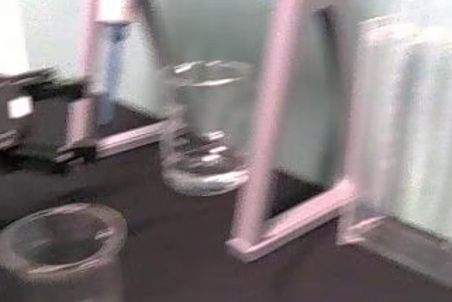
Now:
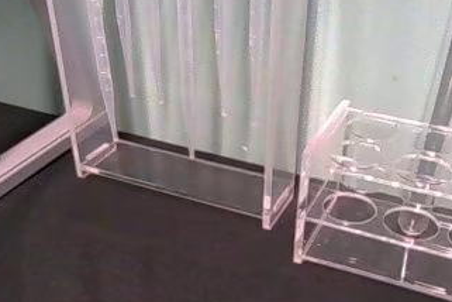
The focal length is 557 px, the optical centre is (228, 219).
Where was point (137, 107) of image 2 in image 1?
[402, 193]
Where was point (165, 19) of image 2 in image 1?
[447, 126]
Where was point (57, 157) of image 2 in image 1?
[325, 222]
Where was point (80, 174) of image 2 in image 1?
[346, 241]
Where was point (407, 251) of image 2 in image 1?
out of view
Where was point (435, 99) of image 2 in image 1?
out of view
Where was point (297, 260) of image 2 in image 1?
out of view
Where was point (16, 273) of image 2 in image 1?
out of view
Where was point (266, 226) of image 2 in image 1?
out of view
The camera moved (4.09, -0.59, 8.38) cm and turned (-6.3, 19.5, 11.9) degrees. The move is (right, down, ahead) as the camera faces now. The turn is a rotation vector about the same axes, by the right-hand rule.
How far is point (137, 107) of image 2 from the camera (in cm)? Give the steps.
Same point in image 1: (402, 193)
Lens distortion: small
Corrected for the turn = (402, 193) rotated by (6.3, -19.5, -11.9) degrees = (194, 118)
Parallax in x = 194 - 137 = 57 px
Pixels from centre = 194 - 228 = -34 px
Depth = (focal length * move right - pixels from centre * move ahead) / parallax = (557 * 4.09 - (-34) * 8.38) / 57 = (2278.13 - (-284.92)) / 57 = 2563.05 / 57 = 45.0 cm
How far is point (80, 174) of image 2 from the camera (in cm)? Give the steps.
Same point in image 1: (346, 241)
Lens distortion: small
Corrected for the turn = (346, 241) rotated by (6.3, -19.5, -11.9) degrees = (151, 175)
Parallax in x = 151 - 80 = 71 px
Pixels from centre = 151 - 228 = -77 px
Depth = (focal length * move right - pixels from centre * move ahead) / parallax = (557 * 4.09 - (-77) * 8.38) / 71 = (2278.13 - (-645.26)) / 71 = 2923.39 / 71 = 41.2 cm
